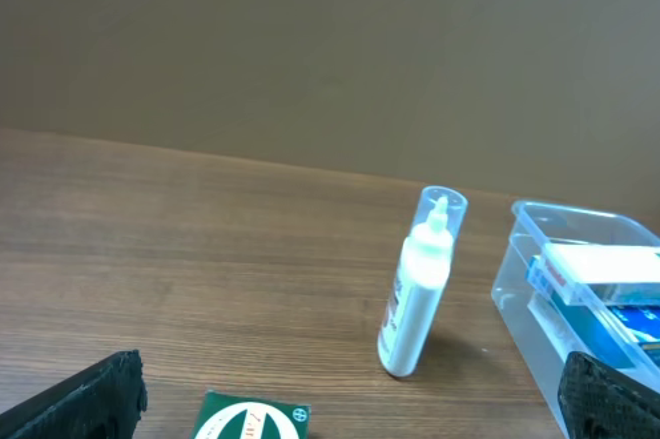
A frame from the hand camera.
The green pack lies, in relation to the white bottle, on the left side of it in the image.
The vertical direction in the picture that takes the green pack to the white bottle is up.
